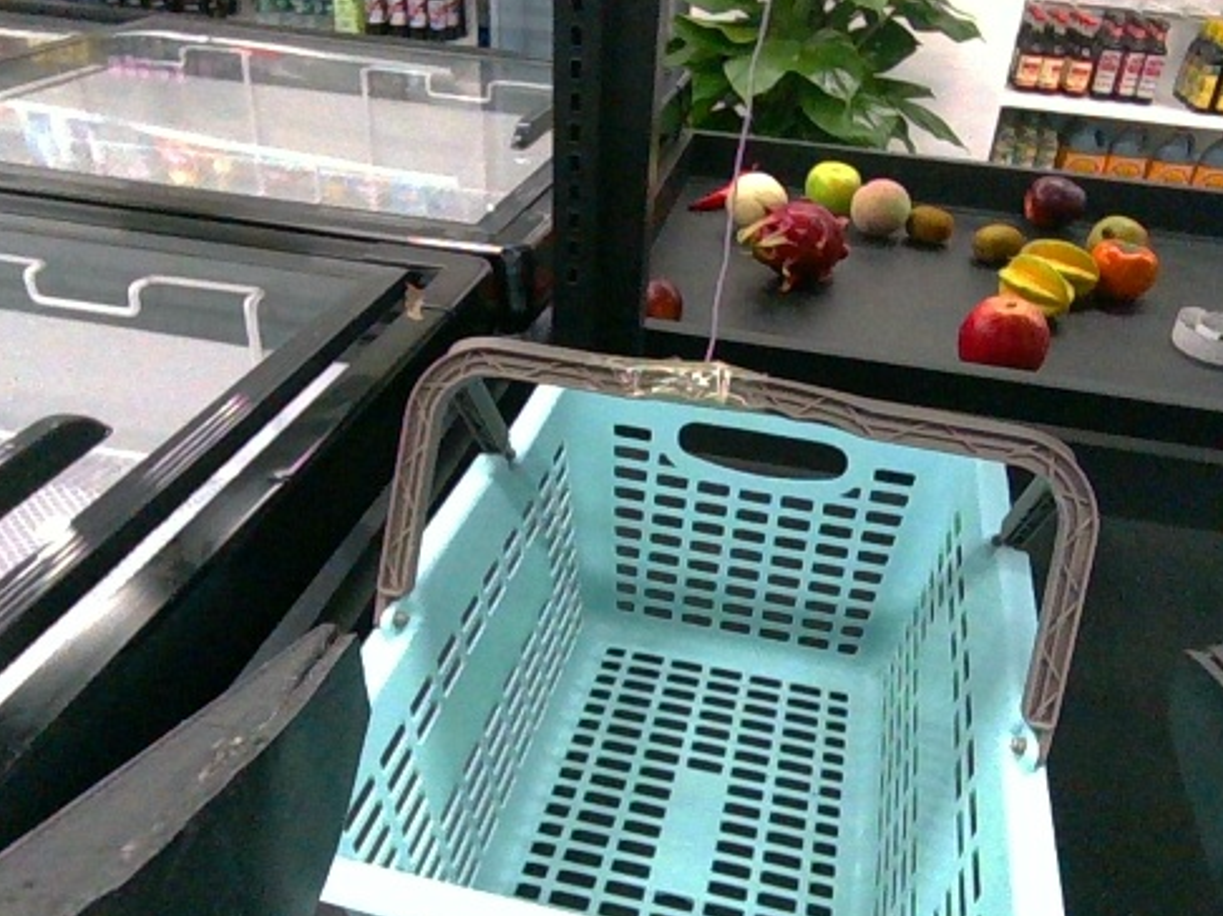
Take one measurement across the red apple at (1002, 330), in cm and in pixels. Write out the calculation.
True size: about 9.3 cm
Edges: (962, 325), (1050, 337)
Size in the image = sqrt((1050 - 962)^2 + (337 - 325)^2) = 89 px
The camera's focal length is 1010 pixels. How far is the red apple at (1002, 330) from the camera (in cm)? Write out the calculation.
Distance from the camera = focal length * true size / size in the image = 1010 * 9.3 / 89 = 105.5 cm
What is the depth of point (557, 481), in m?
0.63
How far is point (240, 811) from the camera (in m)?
0.08
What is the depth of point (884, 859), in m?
0.55
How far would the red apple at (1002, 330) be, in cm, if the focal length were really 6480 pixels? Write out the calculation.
Distance from the camera = focal length * true size / size in the image = 6480 * 9.3 / 89 = 677.1 cm
